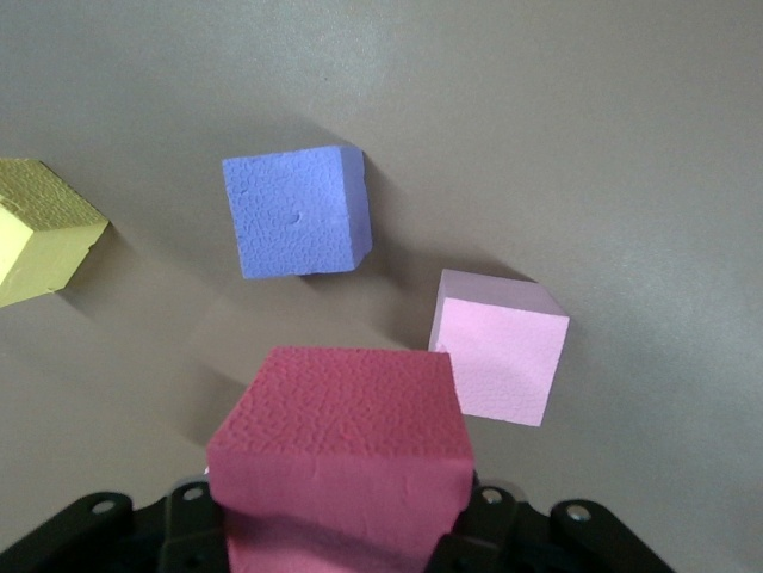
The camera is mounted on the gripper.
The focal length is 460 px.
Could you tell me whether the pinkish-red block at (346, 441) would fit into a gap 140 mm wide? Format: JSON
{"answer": true}
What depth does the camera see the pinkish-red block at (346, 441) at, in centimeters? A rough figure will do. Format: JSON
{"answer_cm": 10}
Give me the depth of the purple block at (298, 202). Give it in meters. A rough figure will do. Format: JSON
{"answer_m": 0.22}
